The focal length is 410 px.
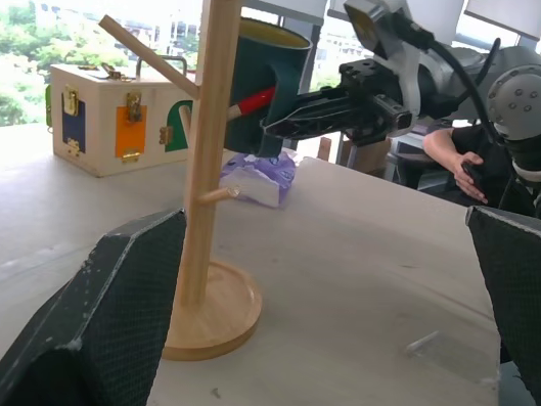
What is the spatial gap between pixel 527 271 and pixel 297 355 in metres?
0.257

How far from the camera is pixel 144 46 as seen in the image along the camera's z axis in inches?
8.86

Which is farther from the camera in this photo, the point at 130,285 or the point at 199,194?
the point at 199,194

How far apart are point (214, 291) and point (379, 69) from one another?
0.743 feet

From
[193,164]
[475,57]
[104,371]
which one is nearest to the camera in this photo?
[104,371]

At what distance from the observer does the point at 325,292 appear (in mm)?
390

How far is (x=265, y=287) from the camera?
382 mm

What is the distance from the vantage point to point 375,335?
0.342 meters

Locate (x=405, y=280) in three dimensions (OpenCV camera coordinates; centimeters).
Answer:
(14.7, 8.4, 43.2)

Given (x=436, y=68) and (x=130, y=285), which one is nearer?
(x=130, y=285)

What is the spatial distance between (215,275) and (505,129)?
0.927 feet

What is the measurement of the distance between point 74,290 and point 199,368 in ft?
0.791

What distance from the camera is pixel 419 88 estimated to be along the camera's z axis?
1.031 ft

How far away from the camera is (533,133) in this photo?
32.3 centimetres

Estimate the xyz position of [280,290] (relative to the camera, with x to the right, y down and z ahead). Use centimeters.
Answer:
(1.0, 8.2, 38.1)

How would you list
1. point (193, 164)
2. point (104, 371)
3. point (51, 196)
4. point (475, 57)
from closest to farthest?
point (104, 371) < point (193, 164) < point (475, 57) < point (51, 196)

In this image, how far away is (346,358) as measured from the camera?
0.312 metres

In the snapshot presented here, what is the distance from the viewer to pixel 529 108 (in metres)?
0.314

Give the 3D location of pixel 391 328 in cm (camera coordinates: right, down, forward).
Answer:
(10.7, 11.2, 35.4)

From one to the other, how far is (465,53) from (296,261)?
0.257m

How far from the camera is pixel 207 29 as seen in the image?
0.231 m

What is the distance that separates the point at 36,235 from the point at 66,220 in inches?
1.54

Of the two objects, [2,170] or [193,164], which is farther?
[2,170]
